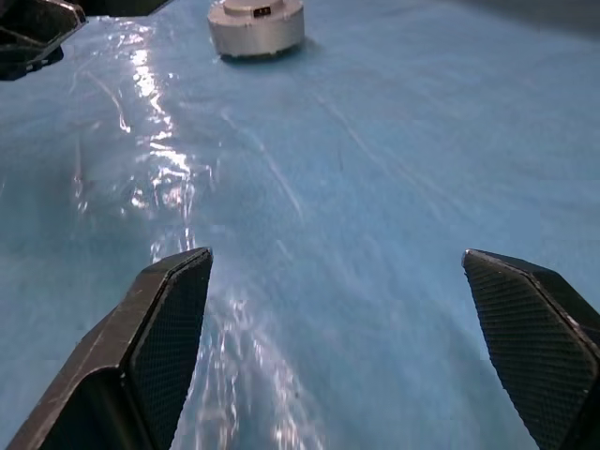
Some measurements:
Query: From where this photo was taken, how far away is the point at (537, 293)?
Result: I'd say 7.2 centimeters.
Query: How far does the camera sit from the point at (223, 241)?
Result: 18.4 centimeters from the camera.
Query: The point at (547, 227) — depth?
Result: The depth is 17.2 centimeters.
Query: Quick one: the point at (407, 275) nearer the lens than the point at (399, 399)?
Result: no
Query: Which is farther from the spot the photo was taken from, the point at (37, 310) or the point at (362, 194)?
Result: Looks like the point at (362, 194).
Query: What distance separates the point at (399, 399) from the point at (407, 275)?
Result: Just about 5.4 centimeters.
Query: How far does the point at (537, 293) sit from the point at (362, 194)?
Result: Straight line: 13.3 centimeters.
